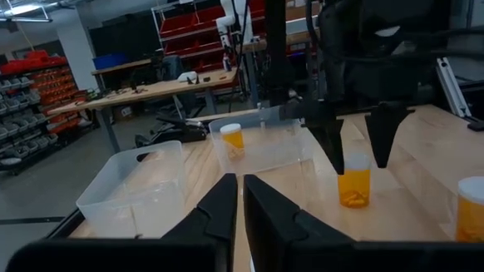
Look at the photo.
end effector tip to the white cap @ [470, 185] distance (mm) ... 307
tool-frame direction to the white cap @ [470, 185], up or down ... down
